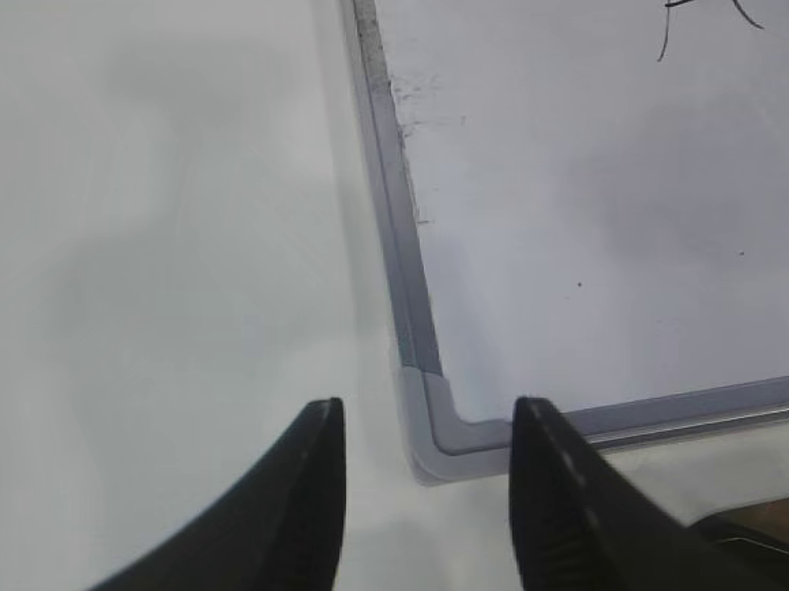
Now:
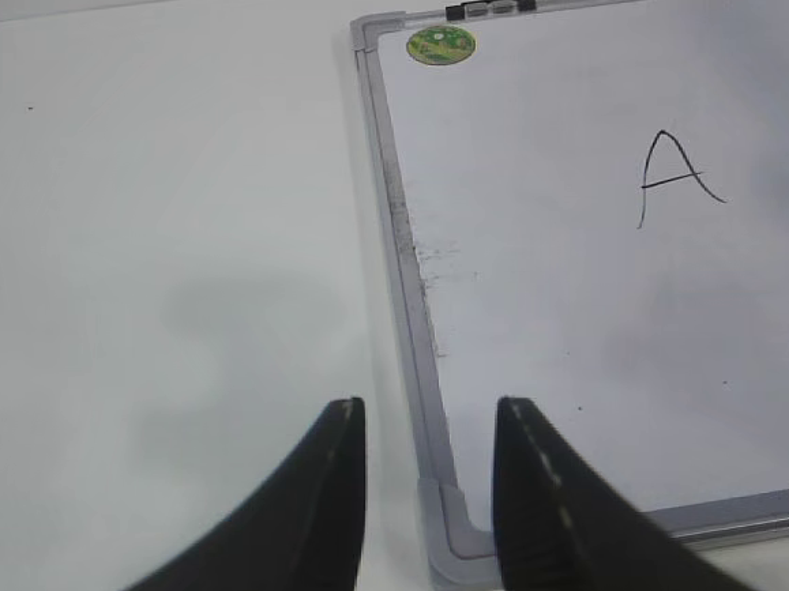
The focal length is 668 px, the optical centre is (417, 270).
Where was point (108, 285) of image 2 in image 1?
[11, 126]
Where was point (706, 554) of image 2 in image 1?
[706, 442]
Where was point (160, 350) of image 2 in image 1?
[85, 212]
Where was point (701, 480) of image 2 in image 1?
[707, 363]
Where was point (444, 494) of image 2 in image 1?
[428, 383]
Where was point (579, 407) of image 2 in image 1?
[579, 283]
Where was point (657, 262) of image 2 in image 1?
[677, 104]
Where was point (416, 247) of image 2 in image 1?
[391, 82]
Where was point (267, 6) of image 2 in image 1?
out of view
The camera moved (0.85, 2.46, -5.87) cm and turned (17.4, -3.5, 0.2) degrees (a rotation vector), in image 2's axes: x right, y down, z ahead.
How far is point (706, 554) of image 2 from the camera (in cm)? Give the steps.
Same point in image 1: (706, 442)
Lens distortion: small
Corrected for the turn = (706, 442) rotated by (-17.4, 3.5, -0.2) degrees = (803, 694)
Parallax in y = 694 - 554 = 140 px
Pixels from centre = 694 - 270 = 424 px
Depth = (focal length * move down - pixels from centre * move ahead) / parallax = (668 * 2.46 - 424 * (-5.87)) / 140 = (1643.28 - (-2488.88)) / 140 = 4132.16 / 140 = 29.5 cm
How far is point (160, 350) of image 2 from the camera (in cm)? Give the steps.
Same point in image 1: (85, 212)
Lens distortion: small
Corrected for the turn = (85, 212) rotated by (-17.4, 3.5, -0.2) degrees = (129, 417)
Parallax in y = 417 - 350 = 67 px
Pixels from centre = 417 - 270 = 147 px
Depth = (focal length * move down - pixels from centre * move ahead) / parallax = (668 * 2.46 - 147 * (-5.87)) / 67 = (1643.28 - (-862.89)) / 67 = 2506.17 / 67 = 37.4 cm
